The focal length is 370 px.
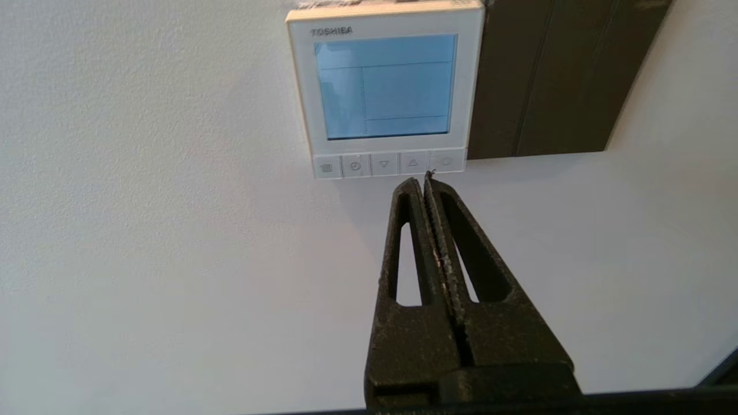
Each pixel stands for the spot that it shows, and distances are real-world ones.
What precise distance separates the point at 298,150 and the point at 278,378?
0.726 ft

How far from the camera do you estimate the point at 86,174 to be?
0.21 m

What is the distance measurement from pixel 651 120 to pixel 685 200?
7.6 centimetres

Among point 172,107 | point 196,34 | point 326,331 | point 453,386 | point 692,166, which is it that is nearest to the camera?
point 453,386

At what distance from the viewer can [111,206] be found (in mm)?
226

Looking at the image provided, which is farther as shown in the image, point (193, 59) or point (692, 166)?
point (692, 166)

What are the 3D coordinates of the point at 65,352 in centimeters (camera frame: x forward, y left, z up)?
(29.4, 24.5, -11.4)

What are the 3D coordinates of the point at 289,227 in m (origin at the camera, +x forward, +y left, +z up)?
(0.246, 0.054, -0.012)

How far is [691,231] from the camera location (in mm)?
264

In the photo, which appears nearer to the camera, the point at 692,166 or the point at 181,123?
the point at 181,123

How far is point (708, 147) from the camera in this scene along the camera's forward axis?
22.4 centimetres

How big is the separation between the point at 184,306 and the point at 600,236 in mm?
308

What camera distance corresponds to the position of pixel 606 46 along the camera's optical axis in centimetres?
17.4

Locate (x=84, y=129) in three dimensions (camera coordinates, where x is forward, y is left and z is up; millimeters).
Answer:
(198, 155, 43)

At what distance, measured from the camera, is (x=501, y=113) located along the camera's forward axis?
0.20 meters

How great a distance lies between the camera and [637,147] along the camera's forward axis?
0.728ft

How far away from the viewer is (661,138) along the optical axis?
0.718ft

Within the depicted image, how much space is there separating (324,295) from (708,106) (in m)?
0.27

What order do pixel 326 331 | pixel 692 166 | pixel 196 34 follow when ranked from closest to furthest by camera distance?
1. pixel 196 34
2. pixel 692 166
3. pixel 326 331

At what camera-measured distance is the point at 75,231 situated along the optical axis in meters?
0.23

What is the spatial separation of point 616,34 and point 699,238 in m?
0.19

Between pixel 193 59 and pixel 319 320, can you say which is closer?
pixel 193 59

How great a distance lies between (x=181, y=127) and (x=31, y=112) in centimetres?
7.2
